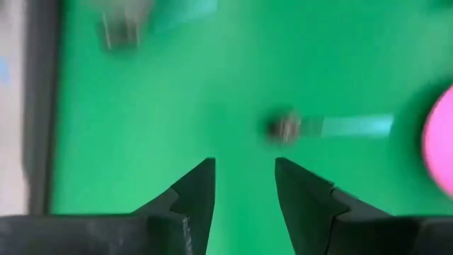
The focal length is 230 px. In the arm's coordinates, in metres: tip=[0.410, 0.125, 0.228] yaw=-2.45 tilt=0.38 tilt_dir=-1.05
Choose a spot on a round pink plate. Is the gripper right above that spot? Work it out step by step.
Round pink plate: at (437, 132)
Where the gripper would land: (225, 146)
Error right in the picture ≈ 0.320 m
Error up in the picture ≈ 0.021 m
Picture right, in the arm's axes = (cos(yaw), sin(yaw)) = (cos(-2.45), sin(-2.45)) = (-0.770, -0.638)
Picture up, in the arm's axes = (-sin(yaw), cos(yaw)) = (0.638, -0.770)
Move = error right · picture right + error up · picture up = 0.320 · (-0.770, -0.638) + 0.021 · (0.638, -0.770) = (-0.233, -0.220) m
Goal = tip + move = (0.410, 0.125) + (-0.233, -0.220) = (0.177, -0.095) m
Distance to move = √((-0.233)² + (-0.220)²) = 0.320 m
Lined up (within 0.02 m)? 0.320 ≥ 0.02, so no
